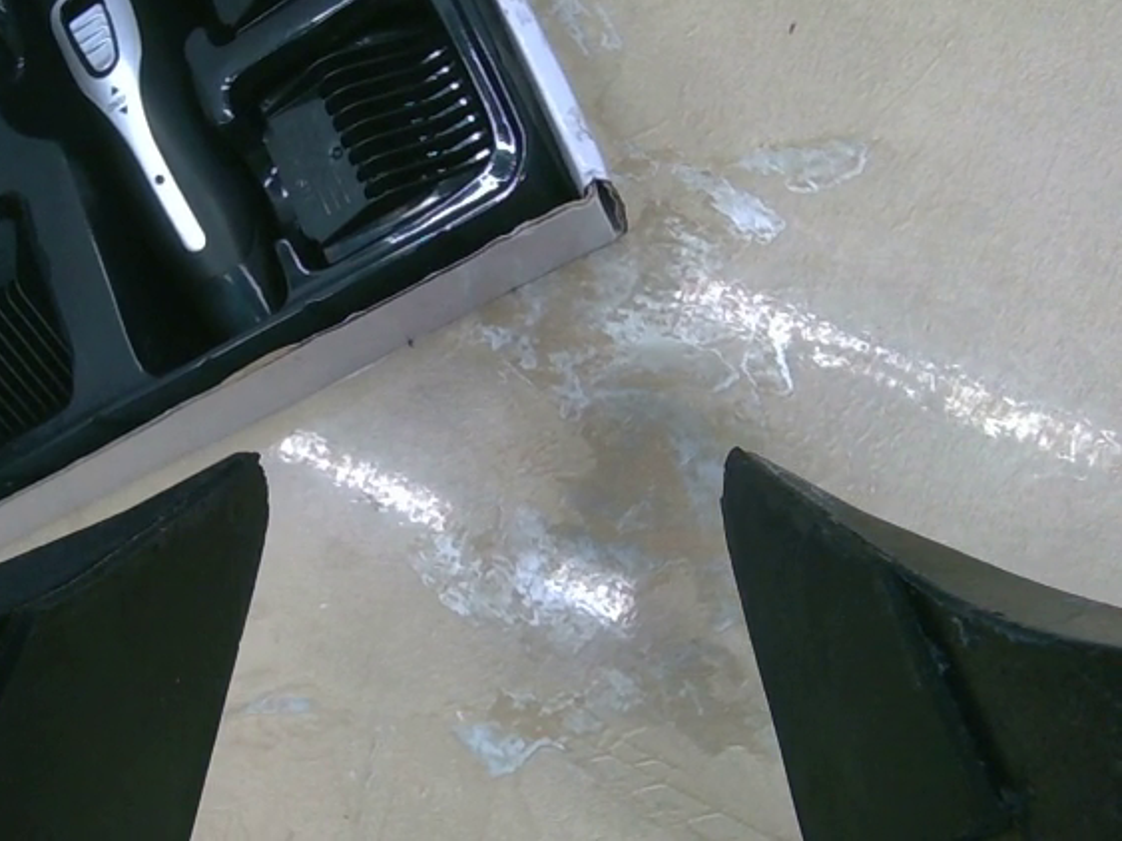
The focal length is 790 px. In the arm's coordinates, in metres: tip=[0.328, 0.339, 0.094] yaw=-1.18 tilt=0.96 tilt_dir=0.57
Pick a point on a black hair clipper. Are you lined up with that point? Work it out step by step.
Black hair clipper: pixel (114, 24)
Where the gripper would land if it went straight down: (561, 453)
Gap right in the picture ≈ -0.106 m
Gap up in the picture ≈ 0.112 m
Picture right, in the arm's axes = (cos(yaw), sin(yaw)) = (cos(-1.18), sin(-1.18)) = (0.381, -0.925)
Picture up, in the arm's axes = (-sin(yaw), cos(yaw)) = (0.925, 0.381)
Move = gap right × picture right + gap up × picture up = -0.106 × (0.381, -0.925) + 0.112 × (0.925, 0.381) = (0.063, 0.141) m
Target = tip + move = (0.328, 0.339) + (0.063, 0.141) = (0.391, 0.480) m
Distance to move = √(0.063² + 0.141²) = 0.154 m
Lined up (within 0.02 m)? 0.154 ≥ 0.02, so no
